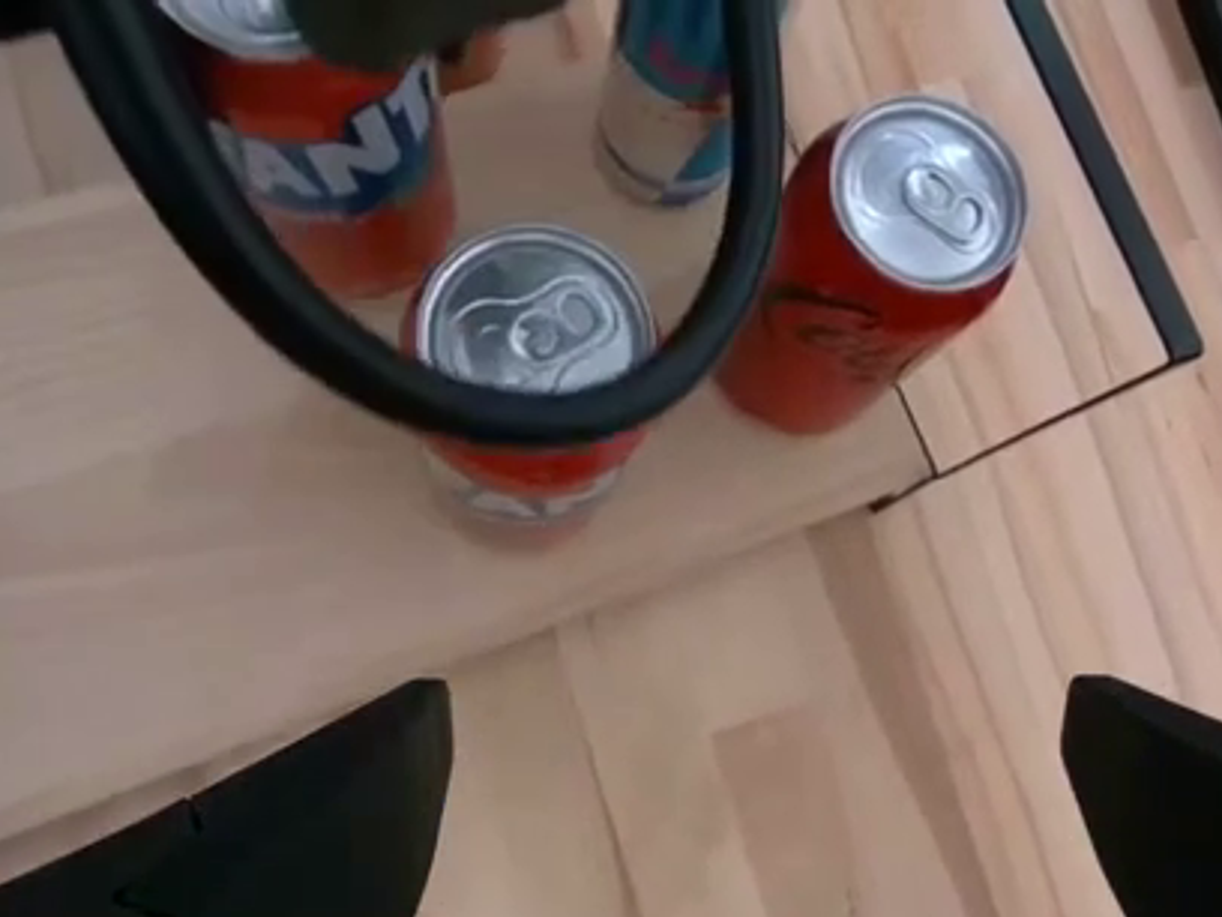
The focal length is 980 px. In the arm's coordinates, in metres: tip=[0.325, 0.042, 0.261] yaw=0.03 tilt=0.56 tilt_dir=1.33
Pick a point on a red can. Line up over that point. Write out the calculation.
Red can: pixel (903, 220)
Where the gripper would land: (589, 717)
Gap right in the picture ≈ 0.065 m
Gap up in the picture ≈ 0.124 m
Picture right, in the arm's axes = (cos(yaw), sin(yaw)) = (cos(0.03), sin(0.03)) = (1.000, 0.030)
Picture up, in the arm's axes = (-sin(yaw), cos(yaw)) = (-0.030, 1.000)
Move = gap right × picture right + gap up × picture up = 0.065 × (1.000, 0.030) + 0.124 × (-0.030, 1.000) = (0.061, 0.126) m
Target = tip + move = (0.325, 0.042) + (0.061, 0.126) = (0.386, 0.168) m
Distance to move = √(0.061² + 0.126²) = 0.140 m
Lined up to begin with (within 0.02 m)? 0.140 ≥ 0.02, so no
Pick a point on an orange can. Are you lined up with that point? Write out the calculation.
Orange can: pixel (528, 313)
Where the gripper would land: (589, 717)
Gap right in the picture ≈ -0.028 m
Gap up in the picture ≈ 0.091 m
Picture right, in the arm's axes = (cos(yaw), sin(yaw)) = (cos(0.03), sin(0.03)) = (1.000, 0.030)
Picture up, in the arm's axes = (-sin(yaw), cos(yaw)) = (-0.030, 1.000)
Move = gap right × picture right + gap up × picture up = -0.028 × (1.000, 0.030) + 0.091 × (-0.030, 1.000) = (-0.031, 0.090) m
Target = tip + move = (0.325, 0.042) + (-0.031, 0.090) = (0.294, 0.132) m
Distance to move = √((-0.031)² + 0.090²) = 0.095 m
Lined up (within 0.02 m)? 0.095 ≥ 0.02, so no
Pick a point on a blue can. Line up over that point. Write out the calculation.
Blue can: pixel (663, 136)
Where the gripper would land: (589, 717)
Gap right in the picture ≈ 0.014 m
Gap up in the picture ≈ 0.190 m
Picture right, in the arm's axes = (cos(yaw), sin(yaw)) = (cos(0.03), sin(0.03)) = (1.000, 0.030)
Picture up, in the arm's axes = (-sin(yaw), cos(yaw)) = (-0.030, 1.000)
Move = gap right × picture right + gap up × picture up = 0.014 × (1.000, 0.030) + 0.190 × (-0.030, 1.000) = (0.008, 0.190) m
Target = tip + move = (0.325, 0.042) + (0.008, 0.190) = (0.333, 0.232) m
Distance to move = √(0.008² + 0.190²) = 0.190 m
Lined up to begin with (within 0.02 m)? 0.190 ≥ 0.02, so no
